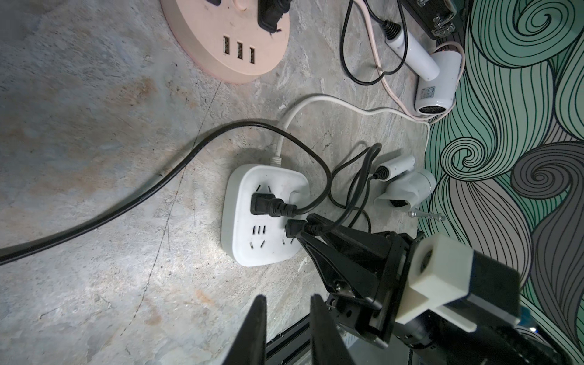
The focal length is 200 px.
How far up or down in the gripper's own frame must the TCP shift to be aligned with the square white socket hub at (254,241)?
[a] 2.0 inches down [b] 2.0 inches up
a
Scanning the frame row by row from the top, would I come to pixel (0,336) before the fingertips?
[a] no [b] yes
a
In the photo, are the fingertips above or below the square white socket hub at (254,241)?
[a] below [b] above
a
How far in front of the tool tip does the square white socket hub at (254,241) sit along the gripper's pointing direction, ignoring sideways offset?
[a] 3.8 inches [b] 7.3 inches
a
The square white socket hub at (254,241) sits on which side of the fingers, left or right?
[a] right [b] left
b
